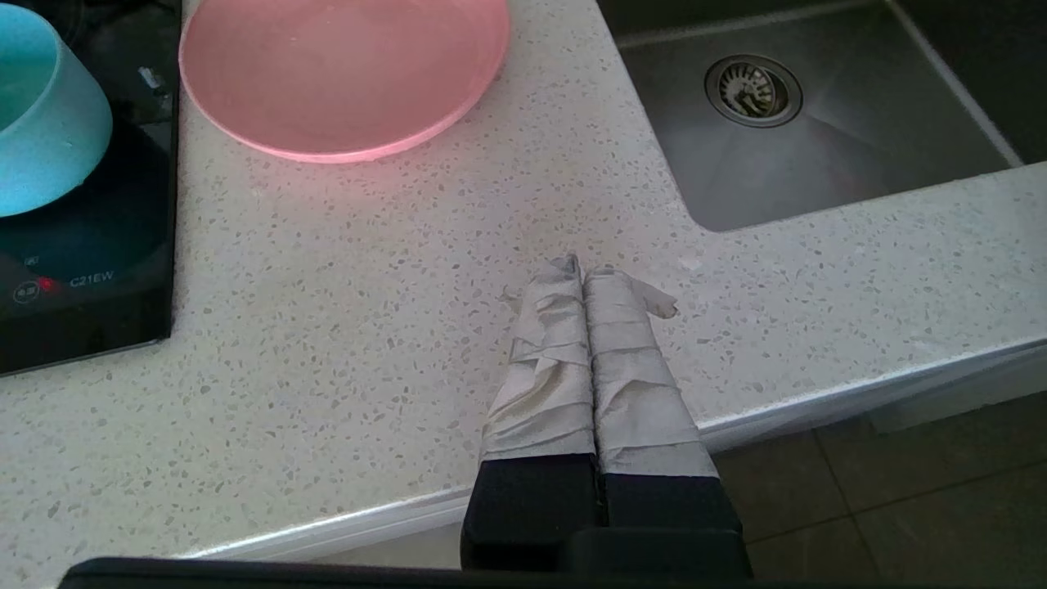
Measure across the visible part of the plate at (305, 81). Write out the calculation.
Physical size ≈ 17.7 cm
Endpoints: (182, 81), (492, 81)
Size in pixels = 492 - 182 = 310 px
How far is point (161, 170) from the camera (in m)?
0.31
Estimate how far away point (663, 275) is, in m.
0.29
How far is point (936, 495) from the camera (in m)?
1.04
